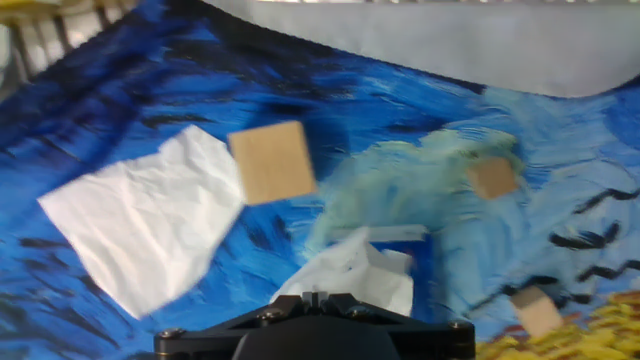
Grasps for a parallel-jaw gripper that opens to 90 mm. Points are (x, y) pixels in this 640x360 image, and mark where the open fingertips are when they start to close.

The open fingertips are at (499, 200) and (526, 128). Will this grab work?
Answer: No

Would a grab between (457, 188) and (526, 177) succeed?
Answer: Yes

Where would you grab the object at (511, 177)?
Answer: [[465, 189], [515, 165]]

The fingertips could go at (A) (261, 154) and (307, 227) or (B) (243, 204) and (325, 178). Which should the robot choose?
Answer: B

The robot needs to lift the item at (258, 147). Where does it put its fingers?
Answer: [[230, 170], [321, 151]]

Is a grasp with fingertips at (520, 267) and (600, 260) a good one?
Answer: No

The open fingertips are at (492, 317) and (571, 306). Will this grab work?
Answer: Yes

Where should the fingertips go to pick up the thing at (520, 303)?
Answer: [[506, 321], [556, 297]]

